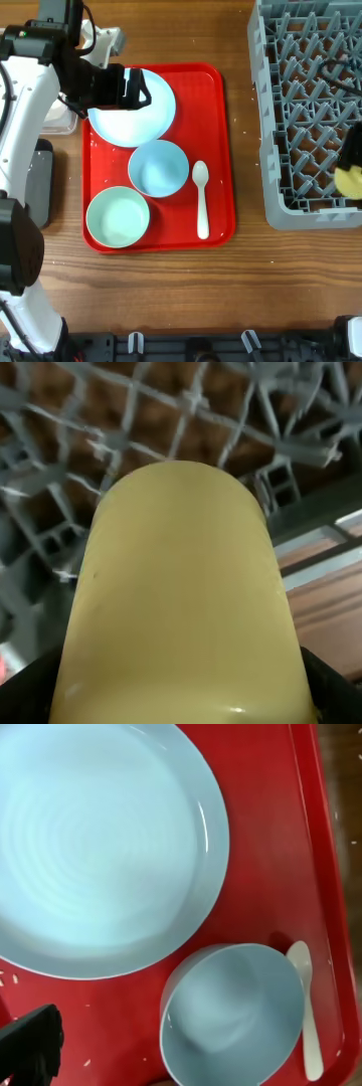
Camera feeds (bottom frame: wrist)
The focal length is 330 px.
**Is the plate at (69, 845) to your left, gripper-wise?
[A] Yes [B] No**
[A]

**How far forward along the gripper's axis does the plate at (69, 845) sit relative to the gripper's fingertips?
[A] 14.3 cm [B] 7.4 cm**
[A]

